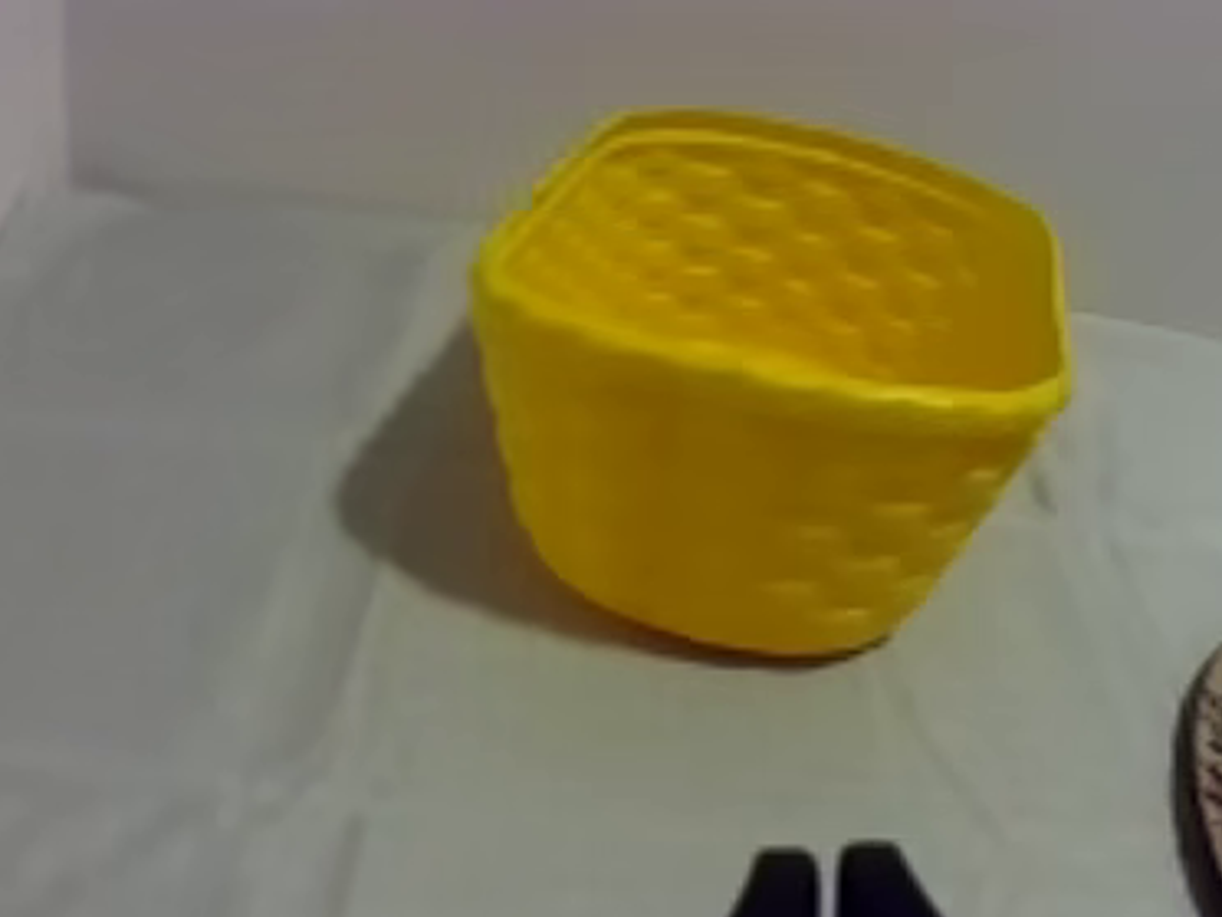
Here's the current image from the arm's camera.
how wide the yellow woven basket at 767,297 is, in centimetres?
17.2
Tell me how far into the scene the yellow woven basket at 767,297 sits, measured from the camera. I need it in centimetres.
56.7
